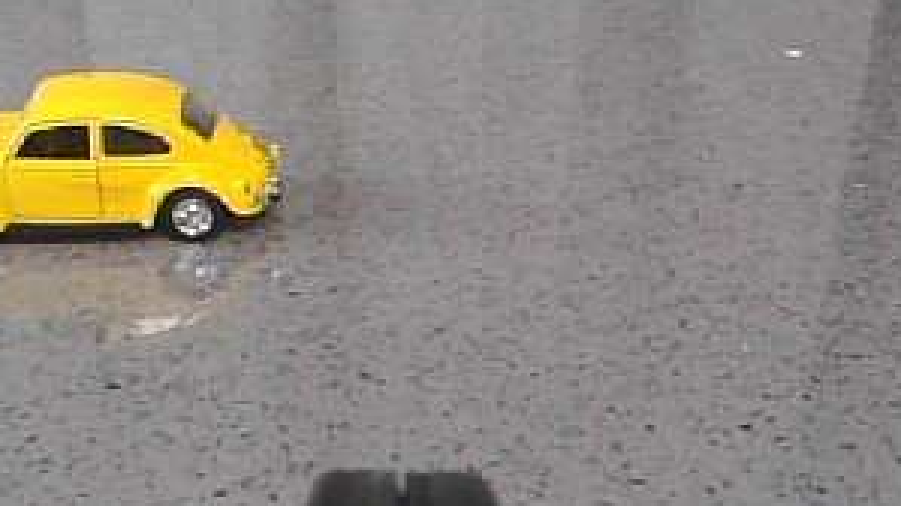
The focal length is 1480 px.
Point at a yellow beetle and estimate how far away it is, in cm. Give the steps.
Pixel: (113, 149)
Endpoints: (80, 73), (81, 224)
Apparent span = √((81 − 80)² + (224 − 73)²) = 151 px
True span ≈ 4.6 cm
Depth = focal length × true span ÷ apparent span = 1480 × 4.6 ÷ 151 = 45.1 cm
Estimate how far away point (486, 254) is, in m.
0.418
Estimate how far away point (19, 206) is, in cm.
41.8
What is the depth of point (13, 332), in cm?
37.8
